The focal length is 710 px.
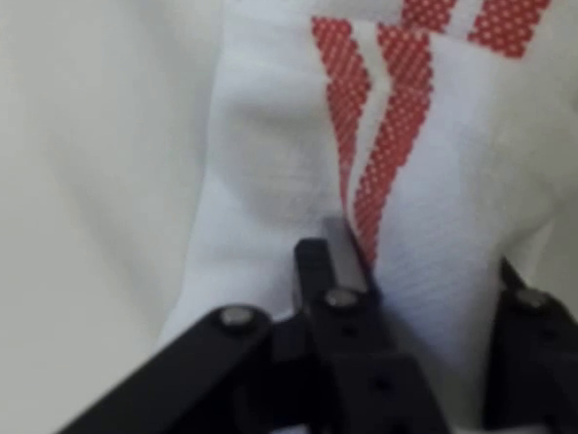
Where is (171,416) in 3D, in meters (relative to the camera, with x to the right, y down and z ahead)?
(-0.016, 0.027, 0.096)

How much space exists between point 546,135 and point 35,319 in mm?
153

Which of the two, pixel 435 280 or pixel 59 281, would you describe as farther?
pixel 59 281

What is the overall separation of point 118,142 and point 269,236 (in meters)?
0.06

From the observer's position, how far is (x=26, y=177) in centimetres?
20.2

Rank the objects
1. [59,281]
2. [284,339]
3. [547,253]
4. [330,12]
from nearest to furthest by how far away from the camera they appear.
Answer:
[284,339]
[330,12]
[547,253]
[59,281]

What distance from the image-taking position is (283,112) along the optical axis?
157 mm

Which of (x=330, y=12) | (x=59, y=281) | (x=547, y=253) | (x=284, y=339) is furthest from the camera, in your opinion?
(x=59, y=281)

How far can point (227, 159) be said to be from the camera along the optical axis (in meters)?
0.17

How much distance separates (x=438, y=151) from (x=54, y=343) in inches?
5.32

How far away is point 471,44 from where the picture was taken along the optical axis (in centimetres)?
13.8

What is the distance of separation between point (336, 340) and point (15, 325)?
133 mm

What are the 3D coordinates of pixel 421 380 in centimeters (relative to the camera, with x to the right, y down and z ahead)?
(1.8, 2.3, 10.0)

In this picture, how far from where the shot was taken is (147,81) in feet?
0.62

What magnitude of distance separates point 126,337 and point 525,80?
5.21 inches

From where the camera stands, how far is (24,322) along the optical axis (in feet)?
0.70

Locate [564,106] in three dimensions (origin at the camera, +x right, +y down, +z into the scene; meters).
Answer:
(0.051, -0.021, 0.135)

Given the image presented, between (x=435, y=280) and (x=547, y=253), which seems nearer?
(x=435, y=280)

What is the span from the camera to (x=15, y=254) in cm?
20.9

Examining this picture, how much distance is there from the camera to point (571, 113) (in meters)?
0.14

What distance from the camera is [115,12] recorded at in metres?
0.19

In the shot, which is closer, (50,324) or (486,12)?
(486,12)

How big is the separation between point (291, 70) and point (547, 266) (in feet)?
0.27
